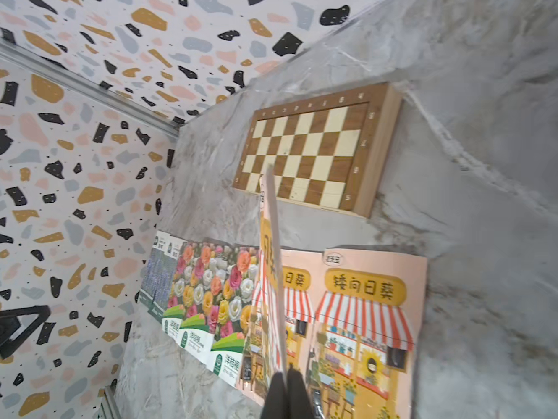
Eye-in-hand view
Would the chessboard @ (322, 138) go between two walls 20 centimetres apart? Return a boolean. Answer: true
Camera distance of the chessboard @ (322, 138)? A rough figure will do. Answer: Around 0.31 metres.
